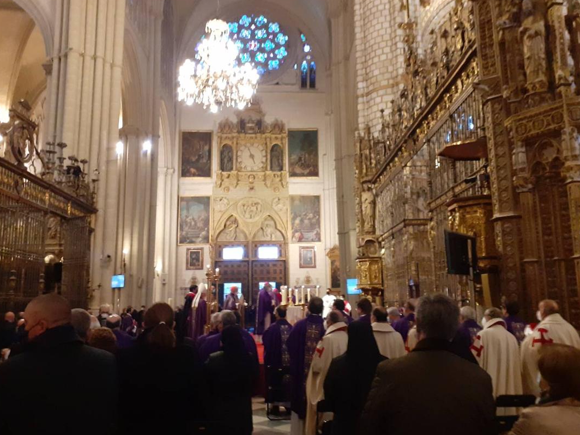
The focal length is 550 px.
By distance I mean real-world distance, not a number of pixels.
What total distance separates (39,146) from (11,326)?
20086 mm

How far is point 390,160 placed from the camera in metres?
14.5

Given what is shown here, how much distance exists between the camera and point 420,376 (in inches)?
86.1

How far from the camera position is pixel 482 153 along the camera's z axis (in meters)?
8.01

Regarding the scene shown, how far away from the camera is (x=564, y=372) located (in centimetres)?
204

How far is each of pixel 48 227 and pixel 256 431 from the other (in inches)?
263

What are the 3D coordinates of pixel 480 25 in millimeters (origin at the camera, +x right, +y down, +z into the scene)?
(2652, -2679, 7693)

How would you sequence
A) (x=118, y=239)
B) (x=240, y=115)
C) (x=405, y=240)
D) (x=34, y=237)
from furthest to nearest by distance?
(x=240, y=115) > (x=118, y=239) > (x=405, y=240) > (x=34, y=237)

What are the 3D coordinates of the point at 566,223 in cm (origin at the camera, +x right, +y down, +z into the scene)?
(329, 7, 662)

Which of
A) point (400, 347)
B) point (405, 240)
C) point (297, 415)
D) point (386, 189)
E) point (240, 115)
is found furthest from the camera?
point (240, 115)

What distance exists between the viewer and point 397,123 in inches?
548

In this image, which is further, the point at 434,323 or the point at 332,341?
the point at 332,341

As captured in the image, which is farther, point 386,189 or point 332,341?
point 386,189

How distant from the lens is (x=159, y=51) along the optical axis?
2505 centimetres

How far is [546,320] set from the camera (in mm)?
5208

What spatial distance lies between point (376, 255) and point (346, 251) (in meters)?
7.22

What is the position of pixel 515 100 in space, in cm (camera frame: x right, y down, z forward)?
(291, -150, 714)

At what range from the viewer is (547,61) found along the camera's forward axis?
6.92 m

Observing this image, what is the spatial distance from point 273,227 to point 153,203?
9209 mm

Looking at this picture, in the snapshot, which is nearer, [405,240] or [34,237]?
[34,237]

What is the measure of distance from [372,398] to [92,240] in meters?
13.7

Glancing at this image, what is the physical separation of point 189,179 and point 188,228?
2.87 meters

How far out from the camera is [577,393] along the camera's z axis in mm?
2029
